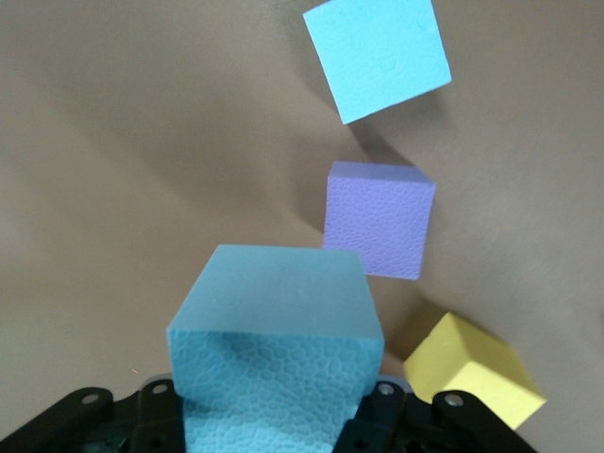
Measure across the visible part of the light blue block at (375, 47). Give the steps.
Physical span ≈ 5.9 cm
Endpoints: (323, 67), (437, 25)
Apparent span = √((437 - 323)² + (67 - 25)²) = 121 px
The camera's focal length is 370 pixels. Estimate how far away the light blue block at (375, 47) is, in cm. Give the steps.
Distance = focal length × physical span / apparent span = 370 × 5.9 / 121 = 18.0 cm
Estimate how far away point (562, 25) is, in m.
0.224
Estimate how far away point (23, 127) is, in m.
0.288
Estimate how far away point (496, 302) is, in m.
0.288
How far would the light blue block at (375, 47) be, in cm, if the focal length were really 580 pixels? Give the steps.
Distance = focal length × physical span / apparent span = 580 × 5.9 / 121 = 28.3 cm
